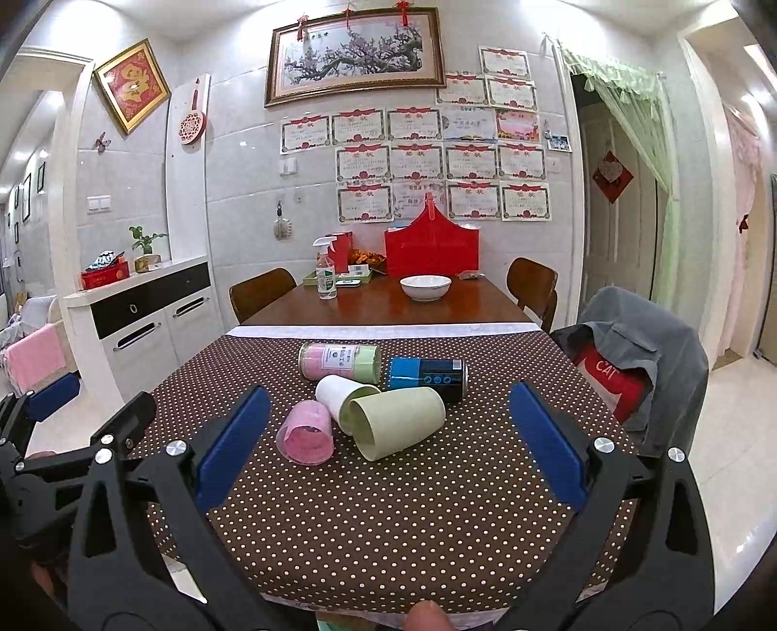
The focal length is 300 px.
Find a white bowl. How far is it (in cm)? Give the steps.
Pixel: (422, 288)
Edge pixels: (402, 288), (448, 288)
Size in pixels = 448 − 402 = 46 px
True size ≈ 14.9 cm
Depth = focal length × true size / size in pixels = 300 × 14.9 / 46 = 97.2 cm
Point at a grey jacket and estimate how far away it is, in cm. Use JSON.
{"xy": [635, 334], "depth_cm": 56.1}
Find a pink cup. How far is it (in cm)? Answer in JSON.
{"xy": [303, 439], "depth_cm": 31.6}
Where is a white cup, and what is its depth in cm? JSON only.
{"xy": [335, 390], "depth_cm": 38.5}
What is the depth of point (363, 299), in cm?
102.1
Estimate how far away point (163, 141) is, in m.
1.339
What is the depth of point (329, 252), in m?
1.047
